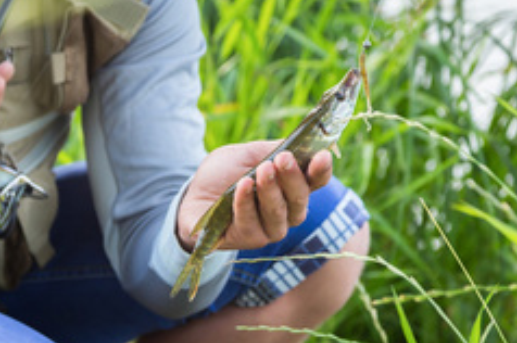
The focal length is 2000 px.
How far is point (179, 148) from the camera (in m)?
1.502
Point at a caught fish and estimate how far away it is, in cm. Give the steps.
Position in the image: (300, 150)
Endpoints: (172, 296), (368, 44)
Size in pixels = √((368 − 172)² + (296 − 44)²) = 319 px
Physical size ≈ 19.2 cm
Depth = focal length × physical size ÷ size in pixels = 2000 × 19.2 ÷ 319 = 120.4 cm
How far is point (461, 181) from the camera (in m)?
1.901
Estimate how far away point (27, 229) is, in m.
1.505
